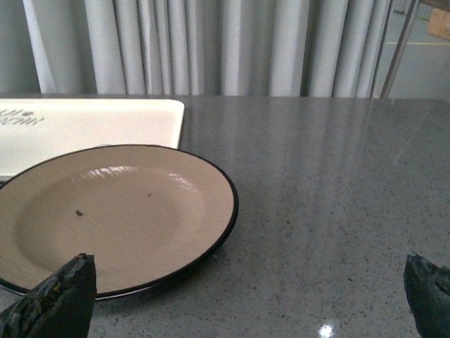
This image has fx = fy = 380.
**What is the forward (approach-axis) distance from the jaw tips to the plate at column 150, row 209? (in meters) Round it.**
0.23 m

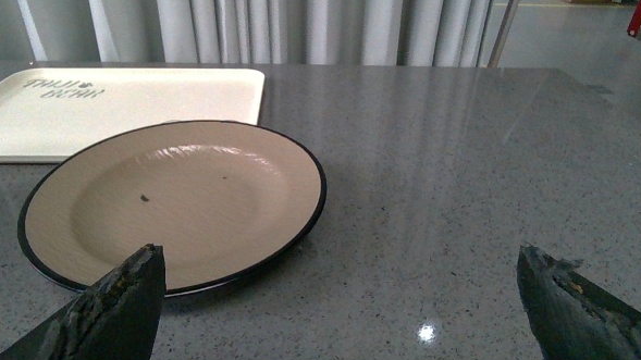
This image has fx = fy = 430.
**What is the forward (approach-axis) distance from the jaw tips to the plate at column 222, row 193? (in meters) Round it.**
0.23 m

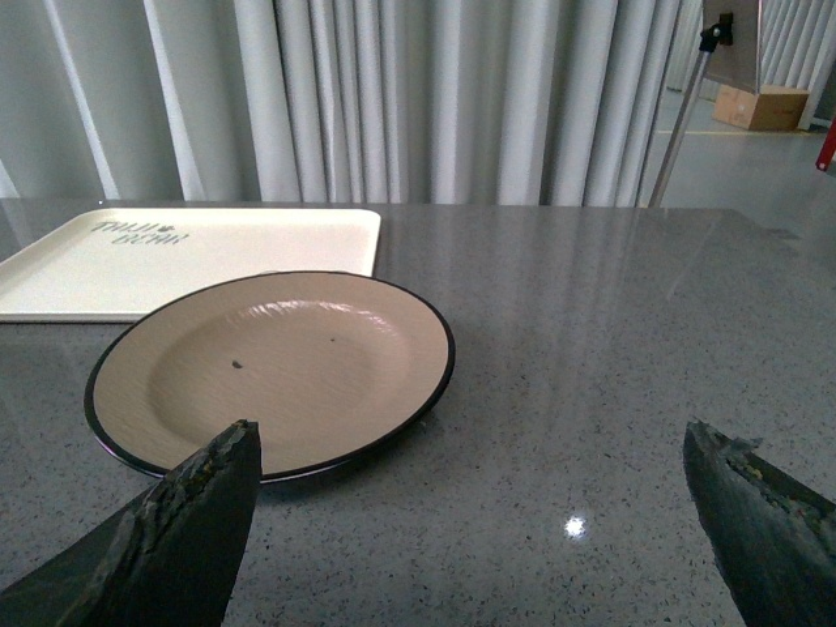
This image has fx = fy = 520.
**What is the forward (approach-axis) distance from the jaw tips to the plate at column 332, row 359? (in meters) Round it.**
0.23 m

